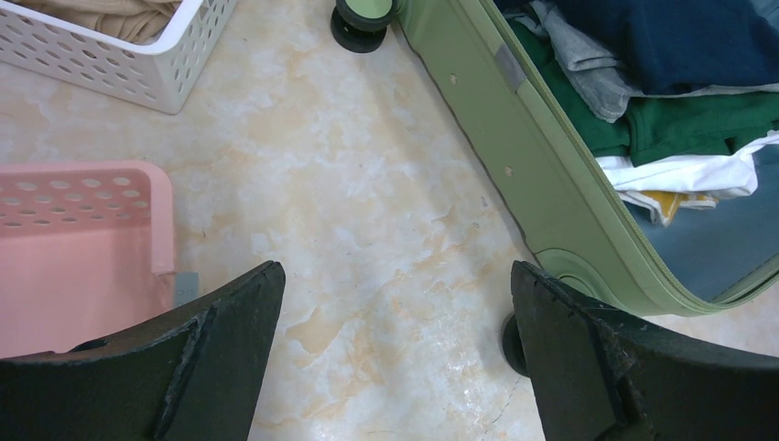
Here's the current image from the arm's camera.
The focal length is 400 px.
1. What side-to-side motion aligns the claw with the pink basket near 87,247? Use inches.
Left 8.4 inches
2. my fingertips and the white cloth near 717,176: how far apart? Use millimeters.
335 millimeters
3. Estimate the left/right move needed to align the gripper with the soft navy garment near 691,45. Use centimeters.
Right 21.3 centimeters
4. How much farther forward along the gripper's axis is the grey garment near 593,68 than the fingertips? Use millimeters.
205 millimeters
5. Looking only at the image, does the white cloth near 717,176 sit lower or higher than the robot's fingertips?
Higher
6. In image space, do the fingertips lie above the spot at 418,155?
No
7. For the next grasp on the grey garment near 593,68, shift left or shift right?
Right
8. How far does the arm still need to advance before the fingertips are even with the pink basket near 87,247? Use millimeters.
78 millimeters
